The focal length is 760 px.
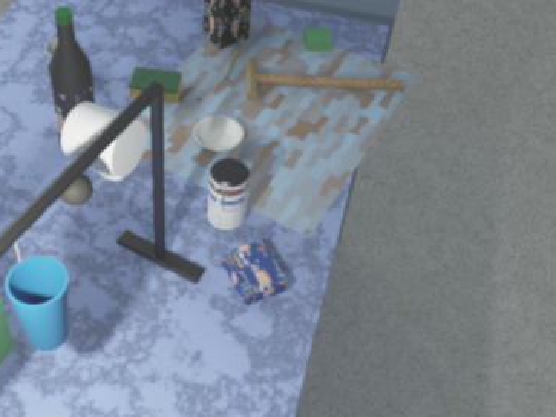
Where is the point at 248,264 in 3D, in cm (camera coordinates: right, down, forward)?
(-4.9, 9.1, 126.7)

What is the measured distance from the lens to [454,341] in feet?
7.668

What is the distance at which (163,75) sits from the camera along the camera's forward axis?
60.89 inches

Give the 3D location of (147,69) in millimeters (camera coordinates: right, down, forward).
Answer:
(-270, -288, 1555)

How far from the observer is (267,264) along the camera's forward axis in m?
1.271

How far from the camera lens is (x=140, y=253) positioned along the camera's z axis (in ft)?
4.208

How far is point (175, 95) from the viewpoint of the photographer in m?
1.527

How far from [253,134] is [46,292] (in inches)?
27.03

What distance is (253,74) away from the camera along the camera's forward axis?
1.588 m

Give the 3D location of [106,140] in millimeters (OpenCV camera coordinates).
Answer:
(-211, -84, 922)

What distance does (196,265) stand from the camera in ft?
4.177

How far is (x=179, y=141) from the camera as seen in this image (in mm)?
1476

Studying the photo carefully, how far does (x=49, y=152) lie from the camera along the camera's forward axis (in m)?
1.423
